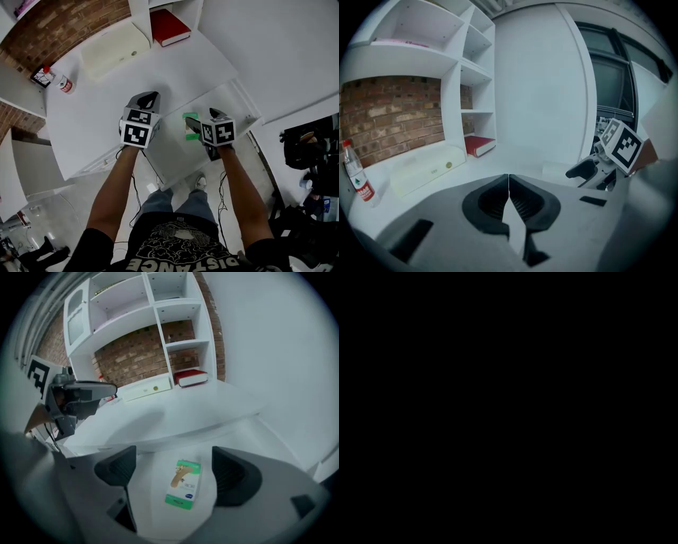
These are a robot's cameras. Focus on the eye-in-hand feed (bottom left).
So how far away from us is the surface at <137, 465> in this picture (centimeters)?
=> Somewhere near 25.6 cm.
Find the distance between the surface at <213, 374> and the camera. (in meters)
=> 0.452 m or so.
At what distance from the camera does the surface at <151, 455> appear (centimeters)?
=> 27.9 cm or so.
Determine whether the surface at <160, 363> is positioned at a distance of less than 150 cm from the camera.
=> Yes.
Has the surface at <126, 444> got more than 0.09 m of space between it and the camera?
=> Yes.
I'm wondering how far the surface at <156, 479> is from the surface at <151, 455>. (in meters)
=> roughly 0.093 m
